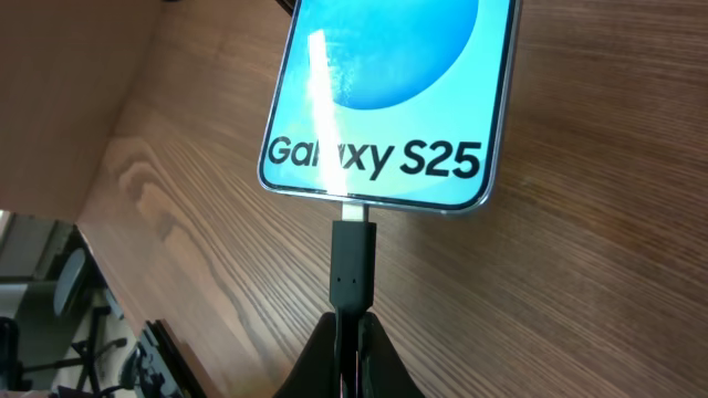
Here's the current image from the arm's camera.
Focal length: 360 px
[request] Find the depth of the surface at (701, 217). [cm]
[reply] 19.9 cm
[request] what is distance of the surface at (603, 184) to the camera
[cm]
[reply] 22.9 cm
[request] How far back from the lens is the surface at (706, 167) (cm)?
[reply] 20.2 cm
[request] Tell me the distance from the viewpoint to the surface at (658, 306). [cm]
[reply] 20.3 cm
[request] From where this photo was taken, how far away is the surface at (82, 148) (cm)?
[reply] 67.5 cm
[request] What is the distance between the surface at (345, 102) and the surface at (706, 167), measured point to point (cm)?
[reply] 22.8 cm
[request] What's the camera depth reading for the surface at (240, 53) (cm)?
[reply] 49.7 cm
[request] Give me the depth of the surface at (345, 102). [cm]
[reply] 10.1 cm
